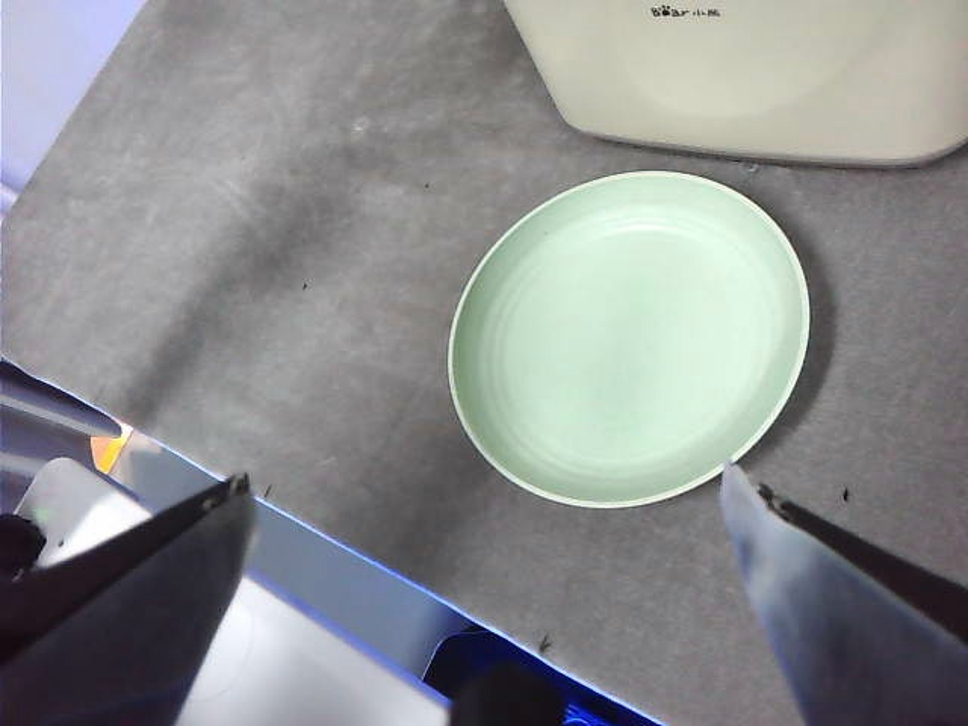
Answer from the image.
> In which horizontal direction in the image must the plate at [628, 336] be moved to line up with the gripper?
Left.
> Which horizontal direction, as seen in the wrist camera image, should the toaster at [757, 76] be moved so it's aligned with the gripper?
Left.
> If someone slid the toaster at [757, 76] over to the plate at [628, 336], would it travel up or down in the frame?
Down.
